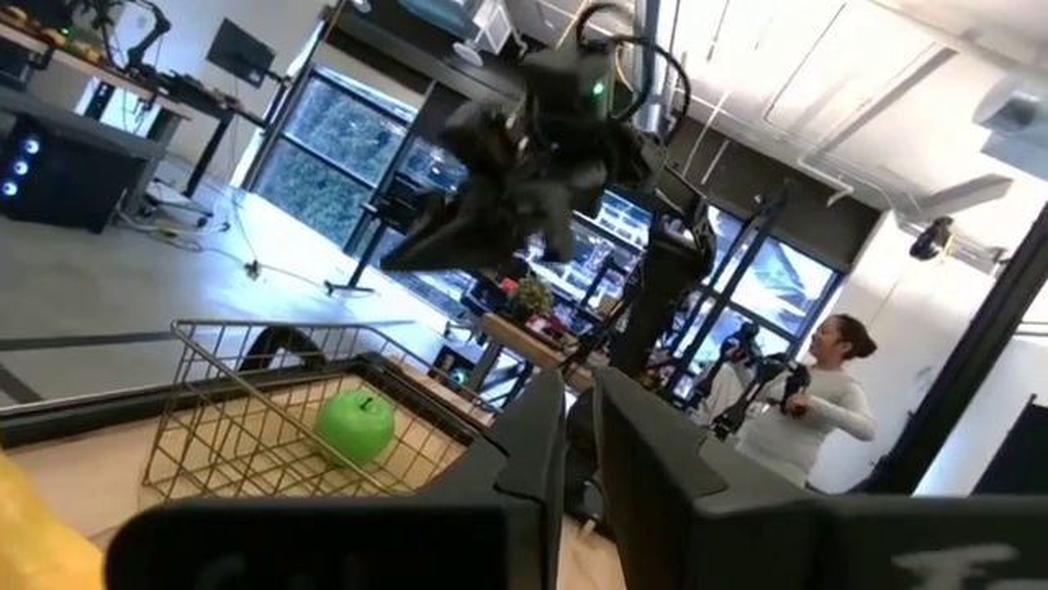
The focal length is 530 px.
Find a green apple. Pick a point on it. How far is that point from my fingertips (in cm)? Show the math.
Where the fingertips would meet: pixel (578, 392), depth ≈ 11.0 cm
Green apple: pixel (354, 425), depth ≈ 52.8 cm
Ahead = object depth - fingertip depth = 52.8 - 11.0 = 41.8 cm
Right of the fingertips ≈ -18.4 cm
Down from the fingertips ≈ 10.6 cm
Distance = sqrt(ahead^2 + right^2 + down^2) = sqrt(41.8^2 + (-18.4)^2 + 10.6^2) = 46.9 cm
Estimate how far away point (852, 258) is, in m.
4.532
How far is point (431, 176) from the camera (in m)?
4.968
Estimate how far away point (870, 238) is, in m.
4.344
